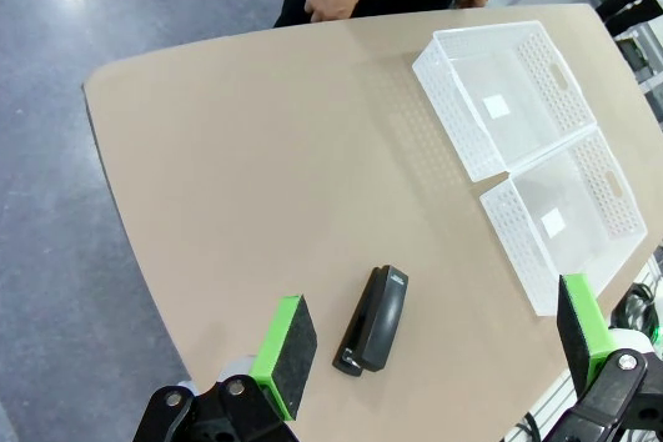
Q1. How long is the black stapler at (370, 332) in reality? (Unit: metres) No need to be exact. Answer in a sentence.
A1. The true length of the black stapler at (370, 332), not its pixel size, is 0.12 metres.

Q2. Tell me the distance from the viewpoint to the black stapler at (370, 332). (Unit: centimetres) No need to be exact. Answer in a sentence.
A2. From the viewpoint of this photo, the black stapler at (370, 332) is 41 centimetres away.

